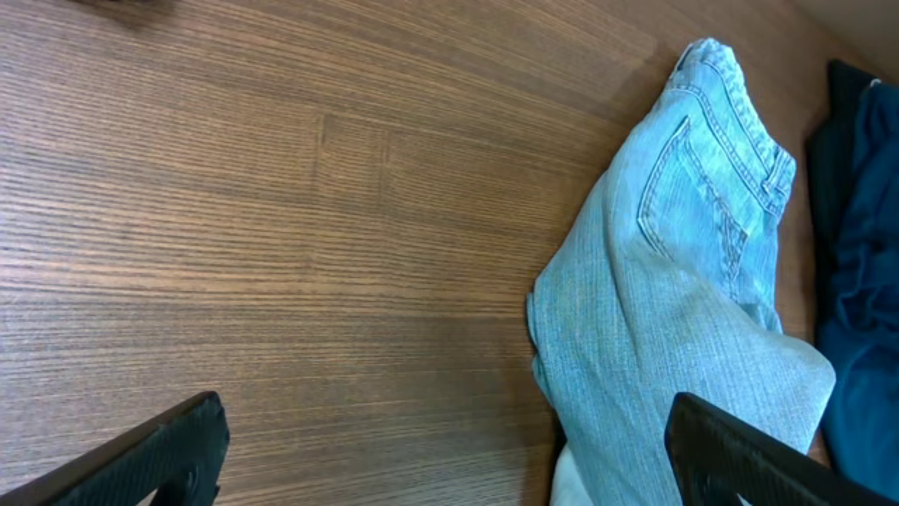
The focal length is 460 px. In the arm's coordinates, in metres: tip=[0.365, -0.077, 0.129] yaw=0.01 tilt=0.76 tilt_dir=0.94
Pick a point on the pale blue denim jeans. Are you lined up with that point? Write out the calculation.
Pale blue denim jeans: at (653, 322)
Where the gripper would land if lowered vertically: (300, 356)
Gap right in the picture ≈ 0.159 m
Gap up in the picture ≈ 0.016 m
Picture right, in the arm's axes = (cos(yaw), sin(yaw)) = (cos(0.01), sin(0.01)) = (1.000, 0.010)
Picture up, in the arm's axes = (-sin(yaw), cos(yaw)) = (-0.010, 1.000)
Move = gap right * picture right + gap up * picture up = 0.159 * (1.000, 0.010) + 0.016 * (-0.010, 1.000) = (0.159, 0.018) m
Goal = tip + move = (0.365, -0.077) + (0.159, 0.018) = (0.524, -0.059) m
Length of the move = sqrt(0.159^2 + 0.018^2) = 0.160 m
Lined up (within 0.02 m)? 0.160 >= 0.02, so no
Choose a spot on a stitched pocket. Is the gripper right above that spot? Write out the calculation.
Stitched pocket: at (694, 232)
Where the gripper would land if lowered vertically: (300, 356)
Gap right in the picture ≈ 0.274 m
Gap up in the picture ≈ 0.081 m
Picture right, in the arm's axes = (cos(yaw), sin(yaw)) = (cos(0.01), sin(0.01)) = (1.000, 0.010)
Picture up, in the arm's axes = (-sin(yaw), cos(yaw)) = (-0.010, 1.000)
Move = gap right * picture right + gap up * picture up = 0.274 * (1.000, 0.010) + 0.081 * (-0.010, 1.000) = (0.273, 0.084) m
Goal = tip + move = (0.365, -0.077) + (0.273, 0.084) = (0.638, 0.007) m
Length of the move = sqrt(0.273^2 + 0.084^2) = 0.286 m
Lined up (within 0.02 m)? 0.286 >= 0.02, so no
